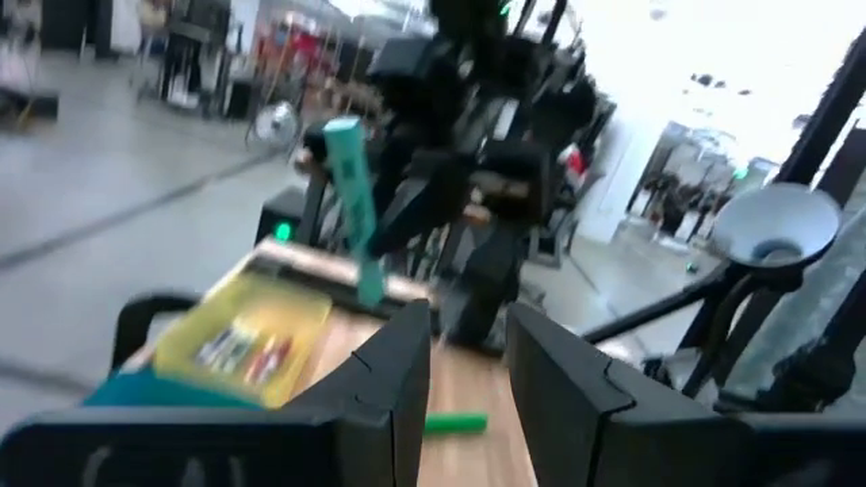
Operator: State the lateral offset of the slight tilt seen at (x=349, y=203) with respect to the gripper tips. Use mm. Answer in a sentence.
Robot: It's 62 millimetres to the left.
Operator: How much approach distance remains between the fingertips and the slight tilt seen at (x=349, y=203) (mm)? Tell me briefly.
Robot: 158 millimetres forward.
